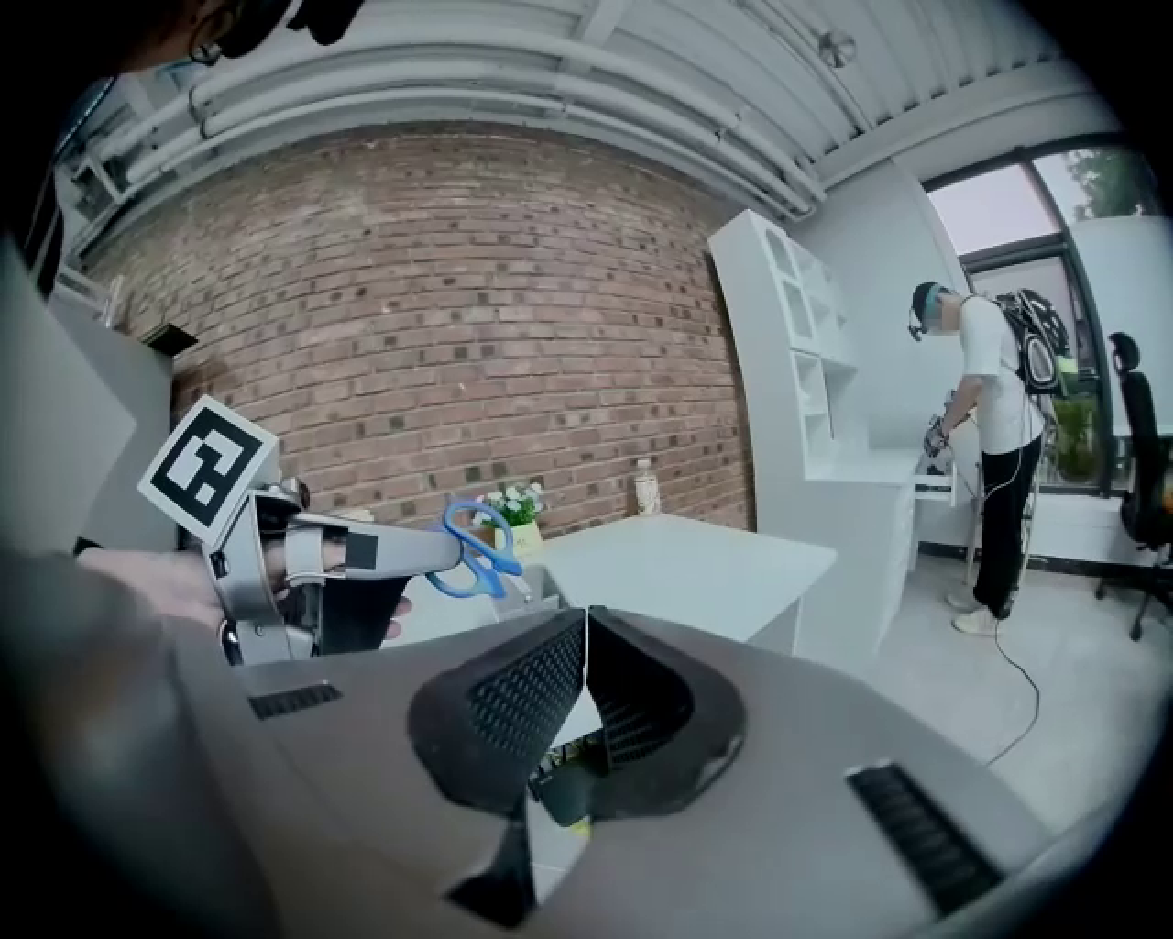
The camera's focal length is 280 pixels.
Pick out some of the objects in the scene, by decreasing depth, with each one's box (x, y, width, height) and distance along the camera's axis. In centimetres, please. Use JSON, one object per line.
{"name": "white bottle", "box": [634, 458, 28, 57], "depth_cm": 85.3}
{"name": "white flower pot", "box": [495, 521, 48, 37], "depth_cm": 68.8}

